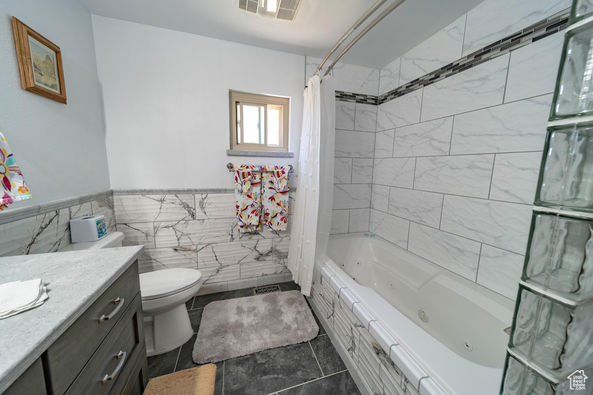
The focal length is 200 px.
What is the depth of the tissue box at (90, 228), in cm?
121.7
